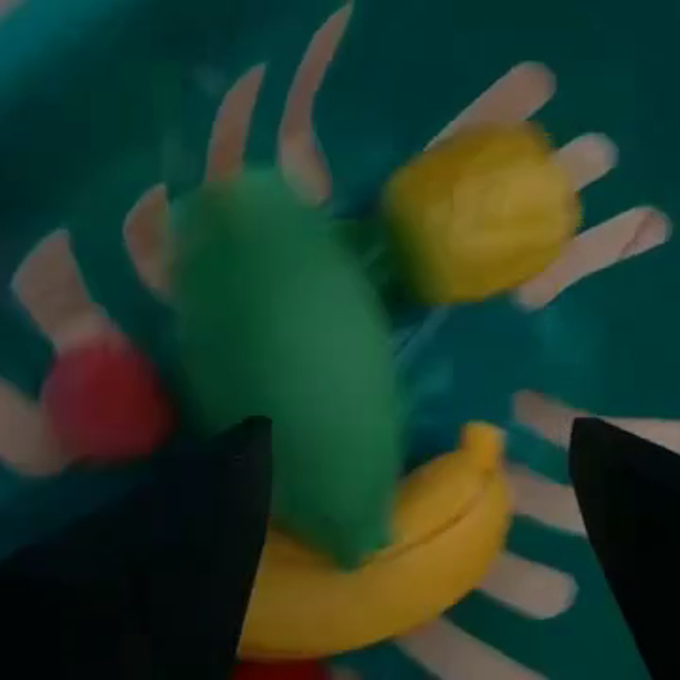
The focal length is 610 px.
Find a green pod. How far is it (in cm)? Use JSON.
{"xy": [284, 359], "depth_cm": 12.6}
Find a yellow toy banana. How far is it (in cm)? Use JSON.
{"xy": [410, 546], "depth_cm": 13.2}
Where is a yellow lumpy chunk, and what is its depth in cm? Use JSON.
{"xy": [480, 210], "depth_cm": 15.3}
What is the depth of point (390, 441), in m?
0.130
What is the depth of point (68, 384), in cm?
14.8
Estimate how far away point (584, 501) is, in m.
0.101
